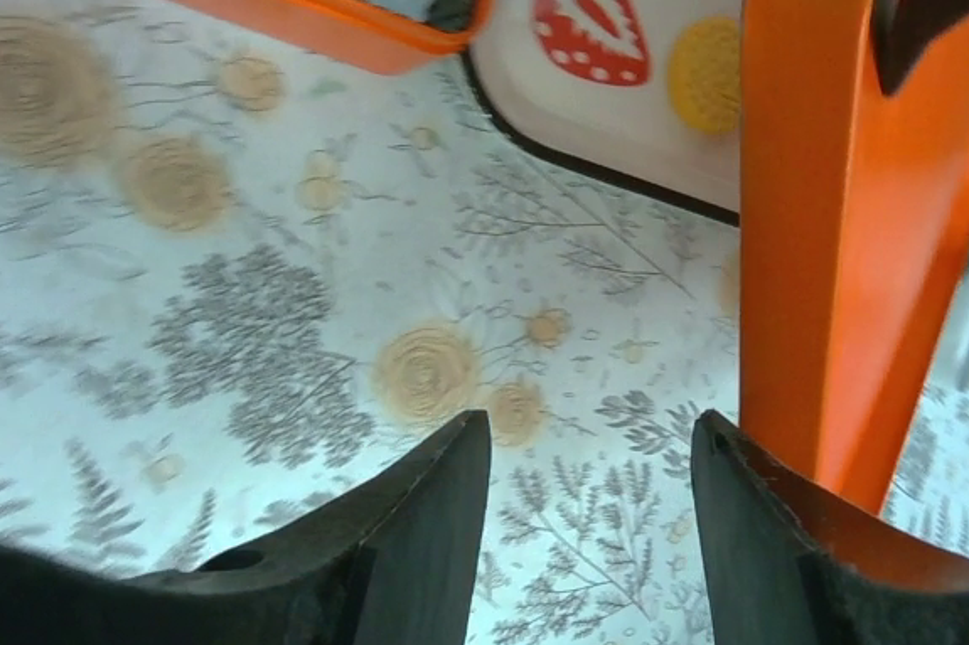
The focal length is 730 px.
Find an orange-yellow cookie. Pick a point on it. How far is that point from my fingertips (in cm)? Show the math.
Where the fingertips would meet: at (589, 428), depth ≈ 14.9 cm
Orange-yellow cookie: at (703, 68), depth ≈ 32.1 cm
Forward = object depth - fingertip depth = 32.1 - 14.9 = 17.2 cm
Right of the fingertips ≈ 4.9 cm
Down from the fingertips ≈ -13.8 cm
Distance = √(forward² + right² + down²) = √(17.2² + 4.9² + (-13.8)²) = 22.6 cm
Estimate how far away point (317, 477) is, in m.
0.262
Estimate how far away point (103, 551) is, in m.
0.228
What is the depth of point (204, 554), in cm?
24.5
